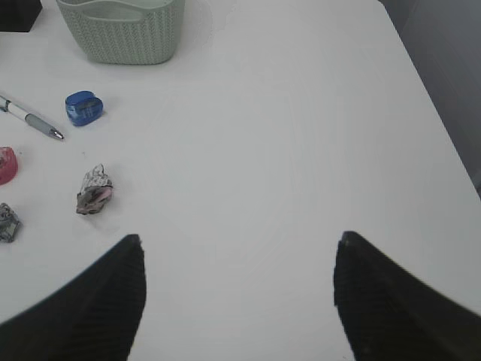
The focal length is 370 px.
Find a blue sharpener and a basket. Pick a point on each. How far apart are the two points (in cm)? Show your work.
Blue sharpener: pixel (84, 108), depth ≈ 43.0 cm
Basket: pixel (128, 31), depth ≈ 46.3 cm
Difference across the image ≈ 10.9 cm
Depth difference = 46.3 - 43.0 = 3.3 cm
Total distance = √(difference across the image² + depth difference²) = √(10.9² + 3.3²) = 11.4 cm
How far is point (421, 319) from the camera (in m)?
0.072
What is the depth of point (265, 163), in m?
0.426
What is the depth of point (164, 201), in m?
0.386
